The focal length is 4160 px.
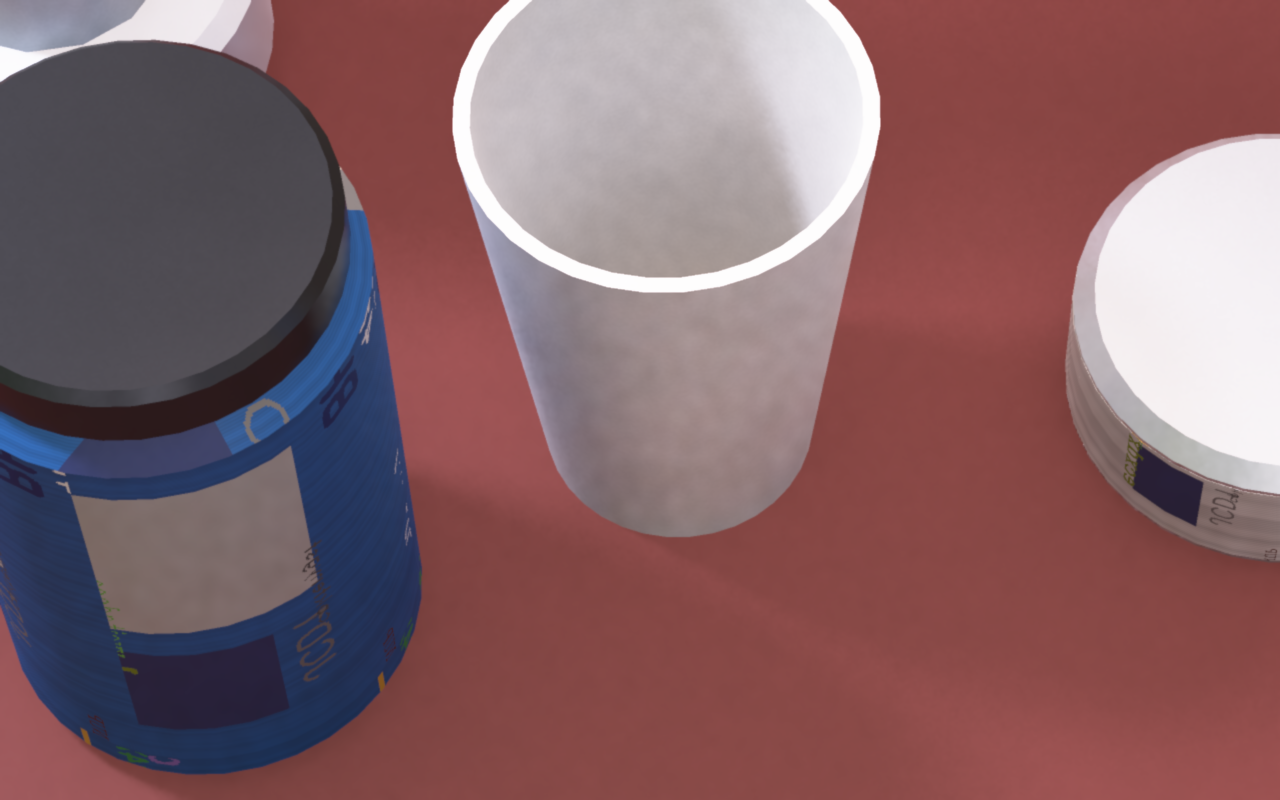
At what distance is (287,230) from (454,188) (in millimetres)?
175

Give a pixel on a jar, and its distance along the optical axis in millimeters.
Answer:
[193, 413], 701 millimeters

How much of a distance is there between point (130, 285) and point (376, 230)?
0.177 meters

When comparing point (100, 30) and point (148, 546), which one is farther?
point (100, 30)

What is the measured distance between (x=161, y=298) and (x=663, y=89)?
141mm

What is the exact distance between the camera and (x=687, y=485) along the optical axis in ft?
2.670

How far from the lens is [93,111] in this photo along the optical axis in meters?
0.723

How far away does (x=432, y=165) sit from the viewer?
88.6 cm

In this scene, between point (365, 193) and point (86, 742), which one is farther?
point (365, 193)

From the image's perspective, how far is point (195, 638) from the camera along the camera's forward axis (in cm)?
75.8

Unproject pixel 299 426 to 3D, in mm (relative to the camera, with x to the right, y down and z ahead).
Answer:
(-59, 5, 717)

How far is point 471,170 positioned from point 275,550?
77mm

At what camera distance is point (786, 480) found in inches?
32.95

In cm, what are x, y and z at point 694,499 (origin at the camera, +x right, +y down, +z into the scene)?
(1.1, 2.0, 82.0)

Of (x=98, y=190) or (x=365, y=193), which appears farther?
(x=365, y=193)

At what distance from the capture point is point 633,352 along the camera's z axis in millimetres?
761

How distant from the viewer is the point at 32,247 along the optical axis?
0.709 m

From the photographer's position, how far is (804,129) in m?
0.796
